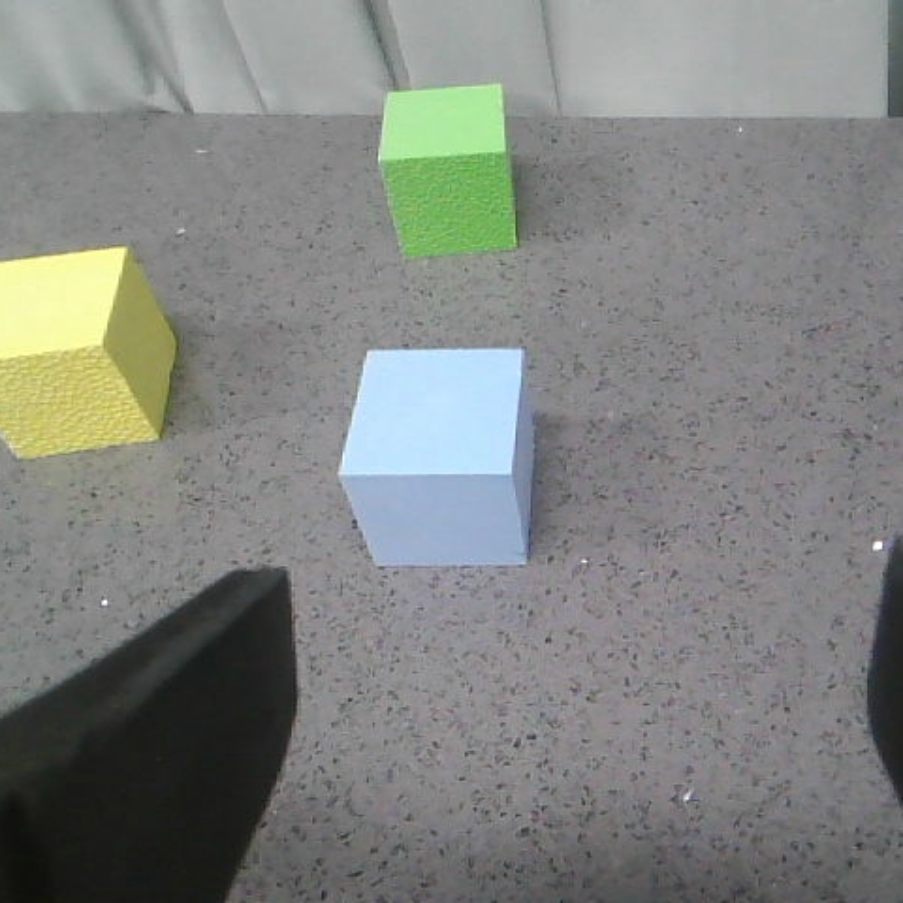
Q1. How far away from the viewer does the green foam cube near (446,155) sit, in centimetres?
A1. 44.0 centimetres

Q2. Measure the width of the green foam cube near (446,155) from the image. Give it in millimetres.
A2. 61 millimetres

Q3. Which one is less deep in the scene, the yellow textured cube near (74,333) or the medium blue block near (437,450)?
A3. The medium blue block

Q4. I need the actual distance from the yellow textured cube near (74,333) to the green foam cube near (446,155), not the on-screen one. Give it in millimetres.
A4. 179 millimetres

